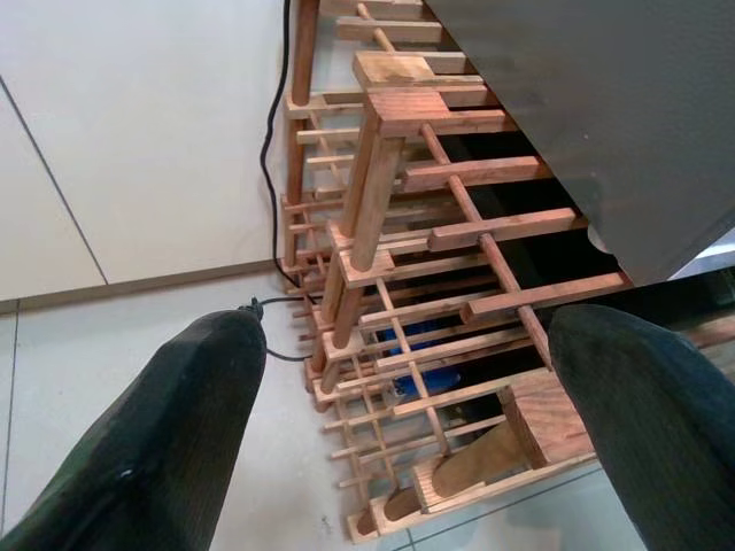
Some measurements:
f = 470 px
depth of the spot at pixel (x=376, y=124): 306mm
estimated depth of the spot at pixel (x=106, y=202): 626mm
the spot at pixel (x=116, y=406) to the spot at pixel (x=376, y=124) dist: 272mm
camera proximity the spot at pixel (x=121, y=116) vs the spot at pixel (x=276, y=222): the spot at pixel (x=121, y=116)
the spot at pixel (x=383, y=288) camera distance: 430mm
farther of the spot at pixel (x=116, y=406) and the spot at pixel (x=167, y=170): the spot at pixel (x=167, y=170)
